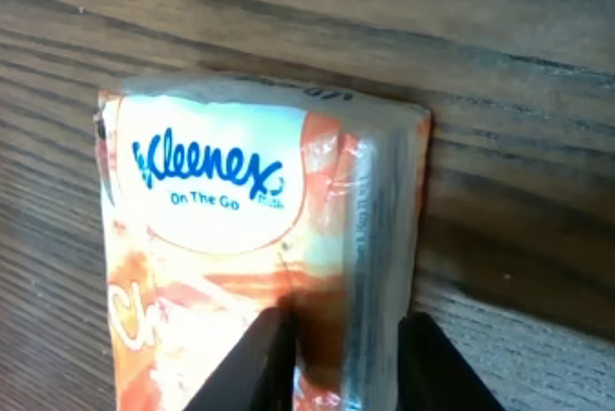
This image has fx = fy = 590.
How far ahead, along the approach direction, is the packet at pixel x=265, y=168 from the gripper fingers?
0.6 cm

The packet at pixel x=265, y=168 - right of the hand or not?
nope

